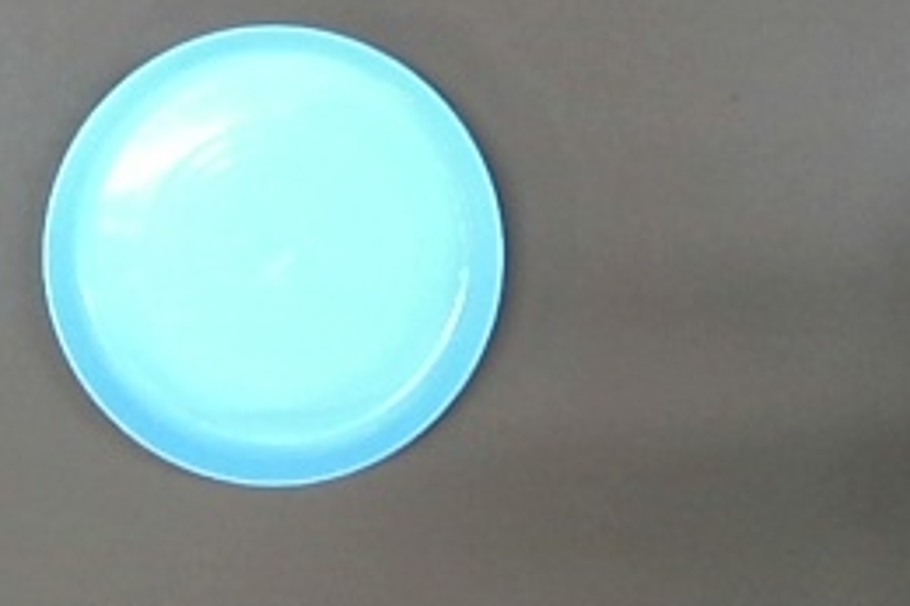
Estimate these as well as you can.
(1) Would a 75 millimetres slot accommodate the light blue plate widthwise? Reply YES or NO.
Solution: NO
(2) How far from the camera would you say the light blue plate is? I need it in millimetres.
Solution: 561 millimetres
